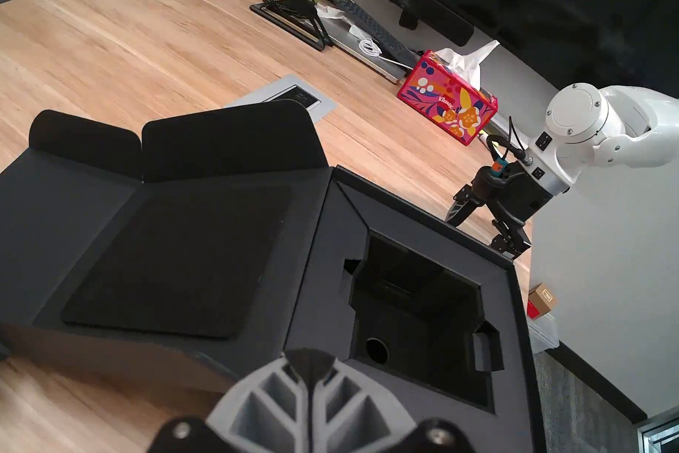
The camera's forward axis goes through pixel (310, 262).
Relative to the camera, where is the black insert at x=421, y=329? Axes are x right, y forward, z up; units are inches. (4.5, 14.6, -2.8)
